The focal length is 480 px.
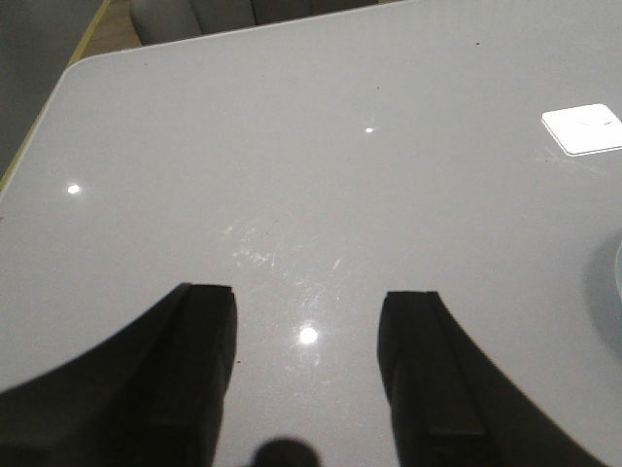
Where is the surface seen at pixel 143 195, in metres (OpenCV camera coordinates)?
(-0.190, -0.019, 0.541)

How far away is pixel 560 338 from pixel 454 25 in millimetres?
516

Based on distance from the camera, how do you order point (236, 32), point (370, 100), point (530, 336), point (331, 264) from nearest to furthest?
1. point (530, 336)
2. point (331, 264)
3. point (370, 100)
4. point (236, 32)

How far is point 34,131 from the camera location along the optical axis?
2.197 feet

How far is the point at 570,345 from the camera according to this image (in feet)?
1.136

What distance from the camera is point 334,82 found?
0.651 metres

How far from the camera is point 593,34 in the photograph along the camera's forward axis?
25.11 inches

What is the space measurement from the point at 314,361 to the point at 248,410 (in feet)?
0.195

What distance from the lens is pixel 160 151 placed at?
59.5cm

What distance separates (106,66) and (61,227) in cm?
36.8

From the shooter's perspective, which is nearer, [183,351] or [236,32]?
[183,351]

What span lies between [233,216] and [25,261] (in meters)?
0.216

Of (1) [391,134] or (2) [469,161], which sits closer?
(2) [469,161]

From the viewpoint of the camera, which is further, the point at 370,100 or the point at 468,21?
the point at 468,21

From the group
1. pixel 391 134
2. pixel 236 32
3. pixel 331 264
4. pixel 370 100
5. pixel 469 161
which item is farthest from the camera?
pixel 236 32

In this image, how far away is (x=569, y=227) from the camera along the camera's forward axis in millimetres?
420

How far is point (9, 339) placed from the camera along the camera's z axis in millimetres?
425

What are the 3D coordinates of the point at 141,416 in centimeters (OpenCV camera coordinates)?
(-2.7, 3.3, 7.7)

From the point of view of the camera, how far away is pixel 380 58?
0.676 metres

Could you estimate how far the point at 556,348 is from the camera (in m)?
0.346

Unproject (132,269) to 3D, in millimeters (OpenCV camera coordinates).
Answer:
(-173, 56, 462)

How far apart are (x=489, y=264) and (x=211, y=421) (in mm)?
361
